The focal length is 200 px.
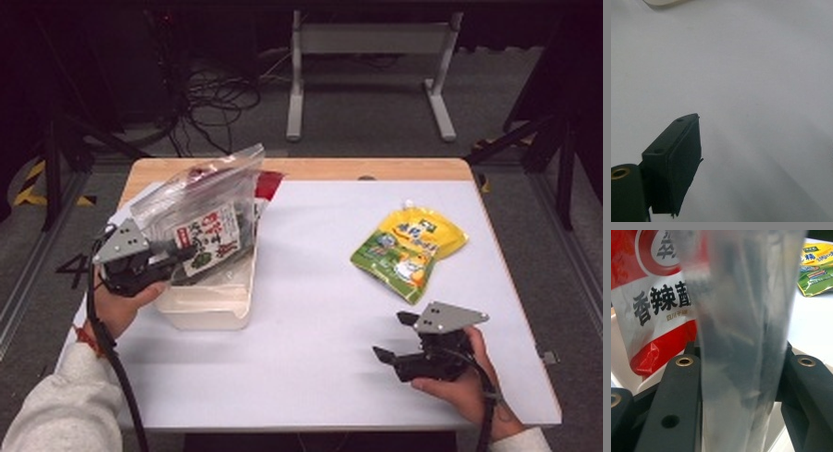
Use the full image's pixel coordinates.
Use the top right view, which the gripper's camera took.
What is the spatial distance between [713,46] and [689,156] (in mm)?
151

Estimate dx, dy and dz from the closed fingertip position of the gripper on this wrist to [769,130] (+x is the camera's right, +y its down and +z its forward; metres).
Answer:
(0.011, 0.008, 0.035)

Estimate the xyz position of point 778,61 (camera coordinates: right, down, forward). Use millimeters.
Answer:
(54, -48, 188)

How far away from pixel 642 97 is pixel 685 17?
0.402 ft

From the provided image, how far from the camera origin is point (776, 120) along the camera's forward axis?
0.15 meters

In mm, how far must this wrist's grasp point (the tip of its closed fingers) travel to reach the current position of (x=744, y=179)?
43

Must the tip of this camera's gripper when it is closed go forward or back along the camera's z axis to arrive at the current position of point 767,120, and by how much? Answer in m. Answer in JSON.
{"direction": "forward", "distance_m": 0.041}

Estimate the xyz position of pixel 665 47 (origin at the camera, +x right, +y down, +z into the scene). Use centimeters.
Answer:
(-5.7, -6.5, 21.7)

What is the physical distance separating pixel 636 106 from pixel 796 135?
129 millimetres

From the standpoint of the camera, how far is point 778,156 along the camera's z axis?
0.438ft

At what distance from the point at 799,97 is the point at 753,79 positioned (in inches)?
1.67

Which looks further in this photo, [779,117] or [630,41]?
[630,41]

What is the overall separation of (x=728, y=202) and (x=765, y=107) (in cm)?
7.5

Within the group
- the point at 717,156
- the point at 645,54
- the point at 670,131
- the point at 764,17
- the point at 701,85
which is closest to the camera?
the point at 670,131

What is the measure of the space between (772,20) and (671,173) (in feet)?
0.71

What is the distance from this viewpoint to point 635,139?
0.510 ft

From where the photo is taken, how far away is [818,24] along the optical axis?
0.712ft

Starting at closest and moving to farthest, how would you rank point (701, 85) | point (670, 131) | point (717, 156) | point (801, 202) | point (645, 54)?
point (670, 131)
point (801, 202)
point (717, 156)
point (701, 85)
point (645, 54)

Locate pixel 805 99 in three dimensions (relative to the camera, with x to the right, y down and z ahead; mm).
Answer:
(69, -10, 158)

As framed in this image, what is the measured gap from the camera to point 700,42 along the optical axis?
0.22m

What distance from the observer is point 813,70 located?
0.18 metres

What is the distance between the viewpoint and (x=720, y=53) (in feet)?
0.66

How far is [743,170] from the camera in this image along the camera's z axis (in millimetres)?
131

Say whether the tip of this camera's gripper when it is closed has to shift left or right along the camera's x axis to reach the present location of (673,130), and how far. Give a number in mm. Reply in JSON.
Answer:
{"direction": "left", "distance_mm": 44}

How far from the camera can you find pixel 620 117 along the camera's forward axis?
169 mm

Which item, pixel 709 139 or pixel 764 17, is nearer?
pixel 709 139
